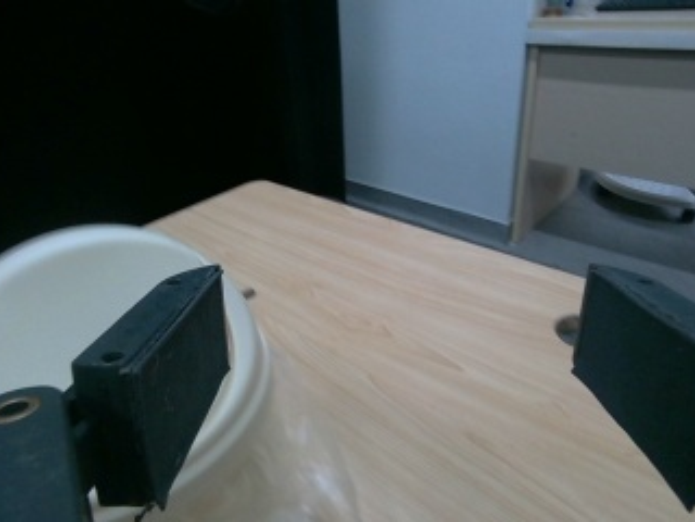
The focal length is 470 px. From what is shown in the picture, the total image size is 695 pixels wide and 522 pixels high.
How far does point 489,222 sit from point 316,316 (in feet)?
4.404

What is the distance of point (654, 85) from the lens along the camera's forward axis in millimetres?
1185

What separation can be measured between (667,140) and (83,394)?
1.490 meters

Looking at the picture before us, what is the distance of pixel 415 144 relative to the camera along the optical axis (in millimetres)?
1734

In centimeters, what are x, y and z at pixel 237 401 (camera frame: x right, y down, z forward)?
(-4.4, 5.6, 19.1)

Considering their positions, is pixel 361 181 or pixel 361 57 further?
pixel 361 181

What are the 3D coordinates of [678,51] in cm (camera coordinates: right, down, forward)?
(81.0, -51.3, 112.0)

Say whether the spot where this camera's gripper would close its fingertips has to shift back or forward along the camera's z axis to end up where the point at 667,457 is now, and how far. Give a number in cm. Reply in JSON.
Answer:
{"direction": "back", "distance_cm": 3.9}

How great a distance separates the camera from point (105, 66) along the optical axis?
3.547ft

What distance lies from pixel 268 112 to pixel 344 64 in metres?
0.500

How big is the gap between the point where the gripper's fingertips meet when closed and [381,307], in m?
0.347

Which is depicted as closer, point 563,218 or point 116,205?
point 116,205

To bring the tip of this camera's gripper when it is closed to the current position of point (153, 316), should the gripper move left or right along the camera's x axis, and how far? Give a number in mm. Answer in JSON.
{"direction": "left", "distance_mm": 44}

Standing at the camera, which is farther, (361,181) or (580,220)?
(361,181)

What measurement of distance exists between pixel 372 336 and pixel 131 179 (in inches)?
39.82

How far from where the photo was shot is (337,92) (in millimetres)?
1555

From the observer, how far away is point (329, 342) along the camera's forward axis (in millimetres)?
420

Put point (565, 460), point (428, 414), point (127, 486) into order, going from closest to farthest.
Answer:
point (127, 486), point (565, 460), point (428, 414)

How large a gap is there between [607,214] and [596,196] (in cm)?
15.4

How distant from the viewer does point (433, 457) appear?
1.018 ft

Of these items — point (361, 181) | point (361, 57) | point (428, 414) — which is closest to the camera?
point (428, 414)

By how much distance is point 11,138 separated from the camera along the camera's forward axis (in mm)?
997

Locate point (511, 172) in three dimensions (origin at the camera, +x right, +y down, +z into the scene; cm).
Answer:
(54.2, -29.0, 153.8)

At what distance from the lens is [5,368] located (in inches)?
7.76

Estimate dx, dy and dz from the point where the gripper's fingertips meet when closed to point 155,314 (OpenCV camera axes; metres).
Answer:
(-0.044, 0.002, -0.033)

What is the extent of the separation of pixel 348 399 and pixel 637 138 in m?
1.284

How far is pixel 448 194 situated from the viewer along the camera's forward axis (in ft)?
5.699
